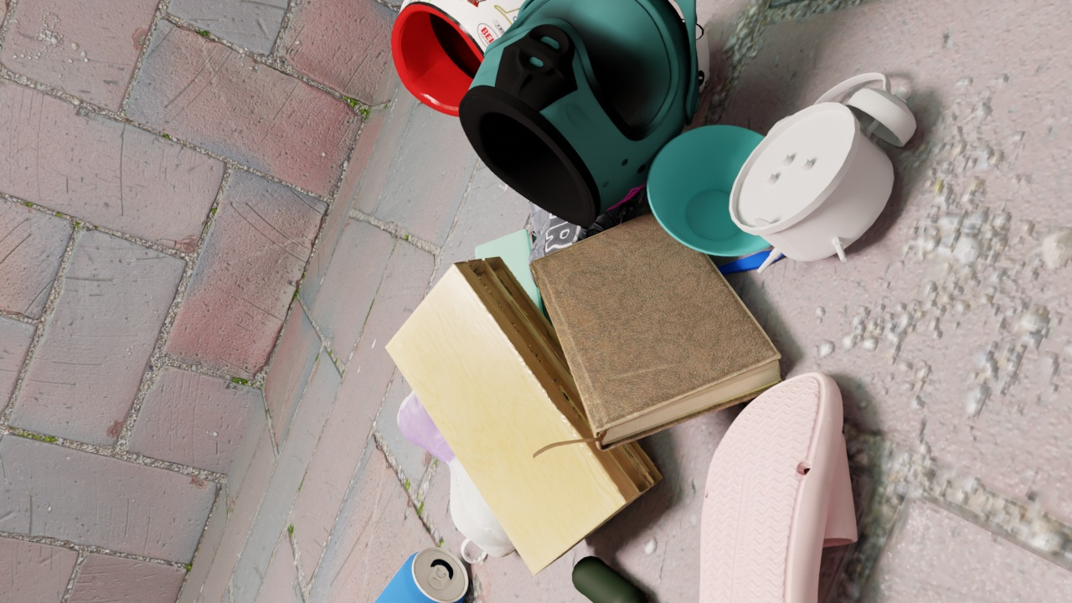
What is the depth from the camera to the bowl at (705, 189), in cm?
63.3
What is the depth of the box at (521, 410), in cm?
68.2
